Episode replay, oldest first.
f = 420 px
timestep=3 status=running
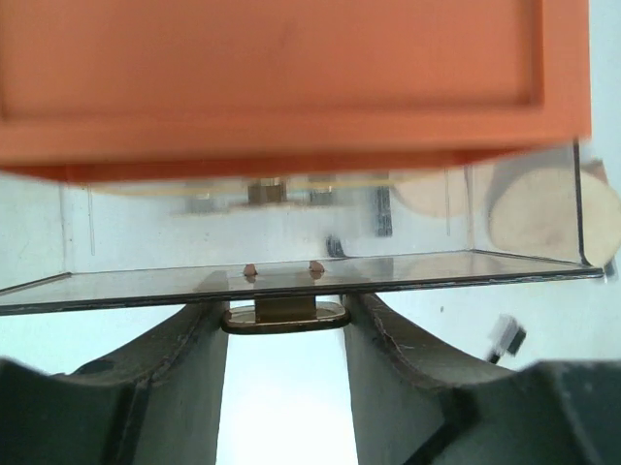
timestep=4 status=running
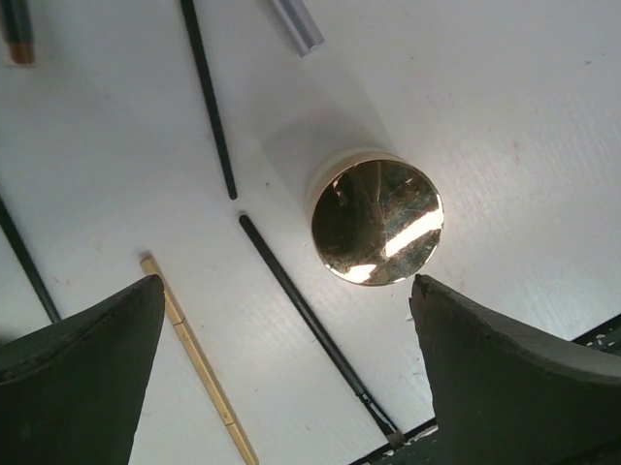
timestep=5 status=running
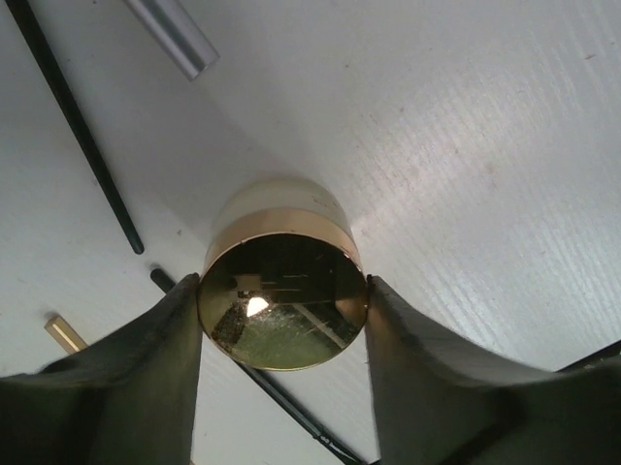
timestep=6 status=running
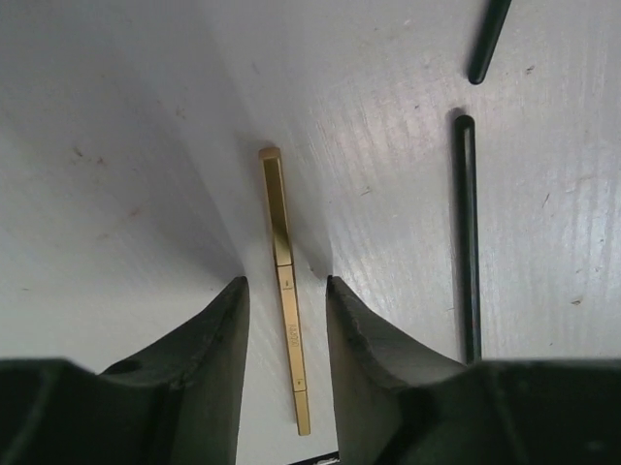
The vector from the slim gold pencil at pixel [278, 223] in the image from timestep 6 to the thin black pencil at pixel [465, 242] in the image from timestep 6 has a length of 0.067 meters.
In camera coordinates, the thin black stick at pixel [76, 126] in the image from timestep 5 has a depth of 0.143 meters.
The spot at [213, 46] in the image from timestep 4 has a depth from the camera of 0.191 meters.
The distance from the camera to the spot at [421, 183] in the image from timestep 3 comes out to 0.323 meters.
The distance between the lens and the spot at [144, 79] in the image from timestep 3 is 0.096 meters.
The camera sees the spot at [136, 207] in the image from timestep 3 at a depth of 0.304 meters.
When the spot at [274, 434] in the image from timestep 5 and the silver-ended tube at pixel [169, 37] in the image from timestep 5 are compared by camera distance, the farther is the spot at [274, 434] in the image from timestep 5.
